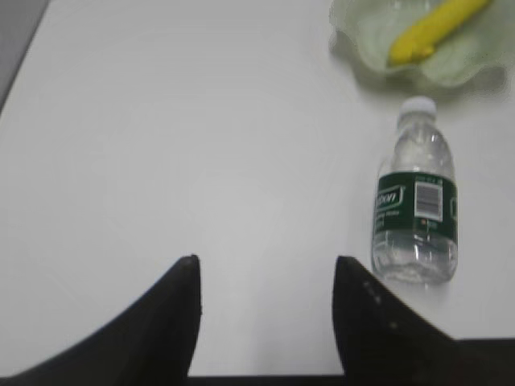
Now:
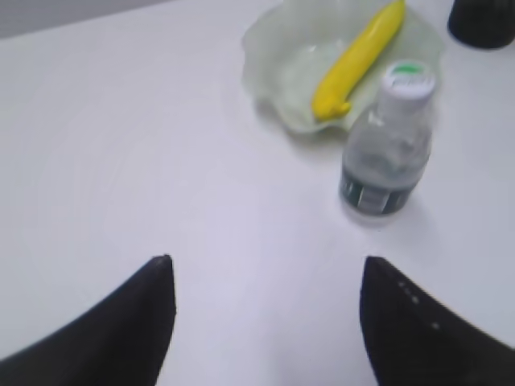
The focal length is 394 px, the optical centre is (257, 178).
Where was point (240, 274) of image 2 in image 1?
[287, 187]
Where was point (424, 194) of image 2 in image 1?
[481, 156]
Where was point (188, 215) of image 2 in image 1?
[248, 128]
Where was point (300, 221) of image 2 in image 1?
[354, 155]
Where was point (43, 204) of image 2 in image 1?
[116, 90]
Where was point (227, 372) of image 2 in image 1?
[260, 265]
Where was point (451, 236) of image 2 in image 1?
[499, 198]
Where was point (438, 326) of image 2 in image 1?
on the gripper
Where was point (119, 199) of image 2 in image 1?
[186, 101]
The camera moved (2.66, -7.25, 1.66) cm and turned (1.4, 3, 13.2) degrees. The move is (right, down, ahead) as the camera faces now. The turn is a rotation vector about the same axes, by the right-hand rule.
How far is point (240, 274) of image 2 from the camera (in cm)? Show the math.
Match in image 1: (287, 187)
Lens distortion: small
Without the rotation = (287, 187) rotated by (-1.4, -3, -13.2) degrees = (269, 192)
Disparity in y = 192 − 274 = -82 px
Pixels from centre = 192 − 178 = 14 px
Depth = (focal length × move down − pixels from centre × move ahead) ÷ disparity = (394 × (-7.25) − 14 × 1.66) ÷ (-82) = (-2856.5 − 23.24) ÷ (-82) = -2879.74 ÷ (-82) = 35.1 cm
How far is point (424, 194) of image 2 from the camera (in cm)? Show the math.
Match in image 1: (481, 156)
Lens distortion: small
Without the rotation = (481, 156) rotated by (-1.4, -3, -13.2) degrees = (445, 119)
Disparity in y = 119 − 194 = -75 px
Pixels from centre = 119 − 178 = -59 px
Depth = (focal length × move down − pixels from centre × move ahead) ÷ disparity = (394 × (-7.25) − (-59) × 1.66) ÷ (-75) = (-2856.5 − (-97.94)) ÷ (-75) = -2758.56 ÷ (-75) = 36.8 cm
